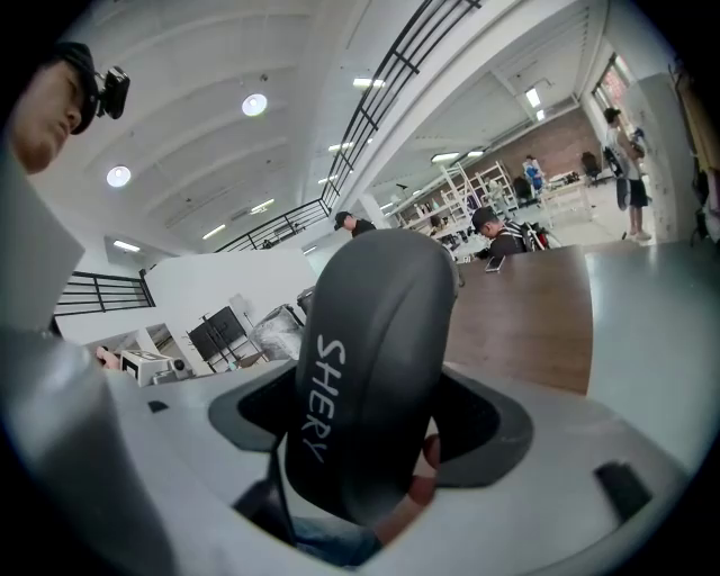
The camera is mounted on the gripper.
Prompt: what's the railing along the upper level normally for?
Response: It keeps people from falling off the edge.

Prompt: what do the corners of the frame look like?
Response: Dark, with heavy vignetting

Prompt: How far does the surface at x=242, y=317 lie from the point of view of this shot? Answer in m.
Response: 3.26m

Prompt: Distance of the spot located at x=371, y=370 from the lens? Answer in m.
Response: 0.08m

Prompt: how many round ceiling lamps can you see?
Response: There are two round ceiling lamps.

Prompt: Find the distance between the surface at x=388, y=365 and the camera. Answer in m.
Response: 0.08m

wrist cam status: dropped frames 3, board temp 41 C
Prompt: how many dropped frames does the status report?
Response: It reports 3 dropped frames.

